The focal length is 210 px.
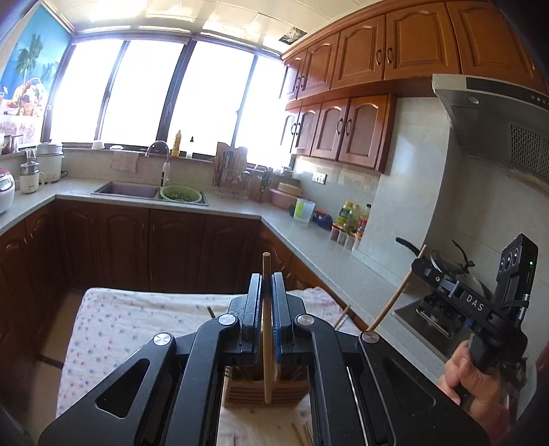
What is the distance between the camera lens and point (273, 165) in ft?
6.61

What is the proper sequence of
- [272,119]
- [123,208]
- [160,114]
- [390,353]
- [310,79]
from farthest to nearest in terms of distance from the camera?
[272,119] > [160,114] > [310,79] > [123,208] > [390,353]

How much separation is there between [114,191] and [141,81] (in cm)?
104.1

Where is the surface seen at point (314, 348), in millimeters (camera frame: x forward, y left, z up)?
(66, -18, -45)

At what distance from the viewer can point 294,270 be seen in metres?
0.97

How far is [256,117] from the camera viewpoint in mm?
1848

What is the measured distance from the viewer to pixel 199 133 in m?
1.71

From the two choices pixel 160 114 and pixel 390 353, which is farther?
pixel 160 114

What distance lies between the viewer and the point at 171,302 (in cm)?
50.0

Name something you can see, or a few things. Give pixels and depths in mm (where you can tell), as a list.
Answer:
- white dotted cloth (113, 329): 348 mm
- wok (456, 271)
- slatted wooden utensil holder (250, 391): 255 mm
- wooden chopstick (266, 329)

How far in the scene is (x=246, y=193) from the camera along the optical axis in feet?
5.65

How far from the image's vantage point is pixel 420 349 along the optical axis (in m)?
0.40

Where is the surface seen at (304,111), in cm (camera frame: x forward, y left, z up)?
(146.8, -31.9, 88.9)

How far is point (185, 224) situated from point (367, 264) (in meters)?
1.04

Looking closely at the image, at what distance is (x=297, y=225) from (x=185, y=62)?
5.715 ft

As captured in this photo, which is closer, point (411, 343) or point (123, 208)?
point (411, 343)

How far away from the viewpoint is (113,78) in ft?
3.89

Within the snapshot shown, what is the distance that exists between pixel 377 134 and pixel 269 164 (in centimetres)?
125.9
